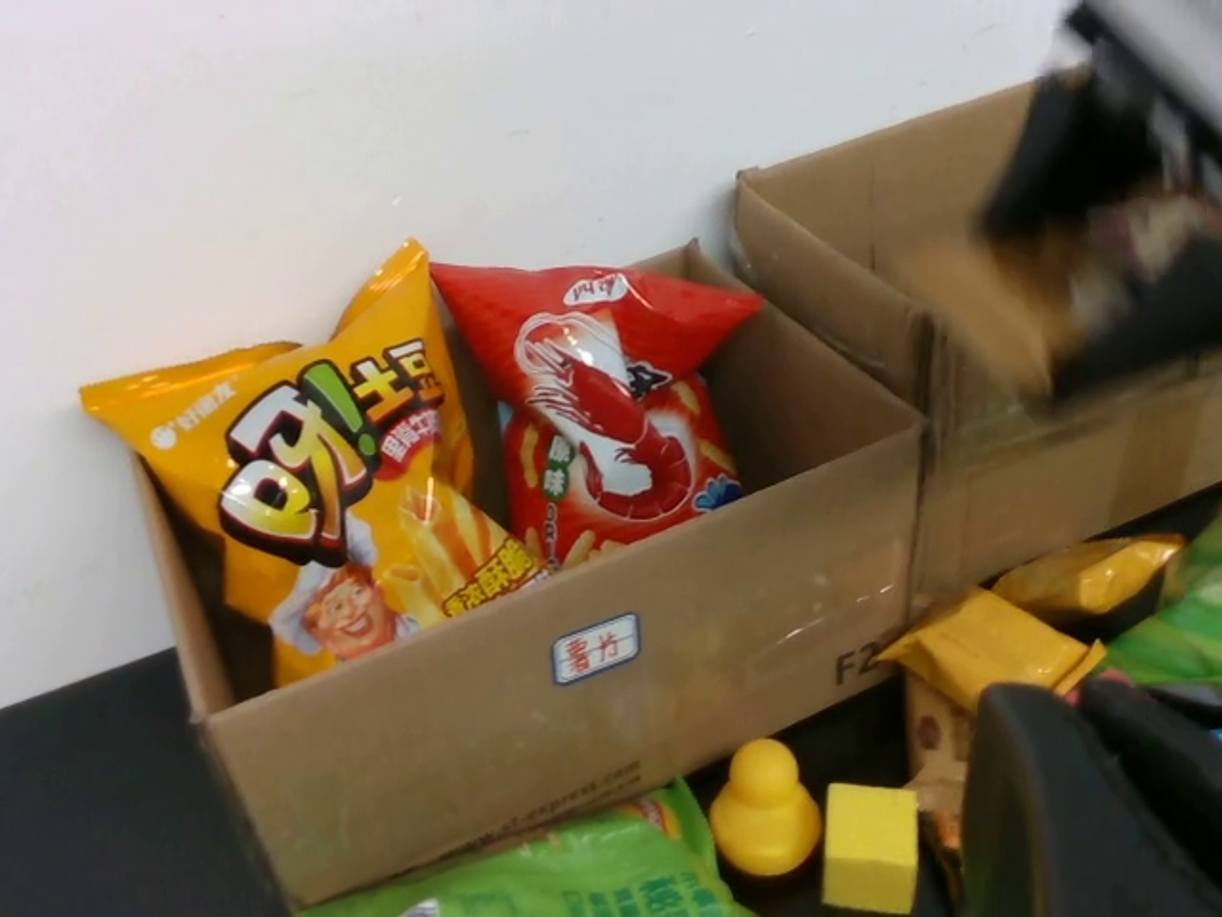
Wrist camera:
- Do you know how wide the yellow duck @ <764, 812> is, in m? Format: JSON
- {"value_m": 0.046}
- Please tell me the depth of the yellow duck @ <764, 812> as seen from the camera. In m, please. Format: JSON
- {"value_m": 0.505}
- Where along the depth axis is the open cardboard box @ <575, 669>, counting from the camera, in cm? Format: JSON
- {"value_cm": 46.0}
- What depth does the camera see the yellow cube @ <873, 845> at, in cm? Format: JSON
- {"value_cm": 47.7}
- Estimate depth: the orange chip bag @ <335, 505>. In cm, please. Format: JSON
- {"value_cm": 50.9}
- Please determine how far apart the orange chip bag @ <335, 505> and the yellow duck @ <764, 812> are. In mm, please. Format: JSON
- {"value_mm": 232}
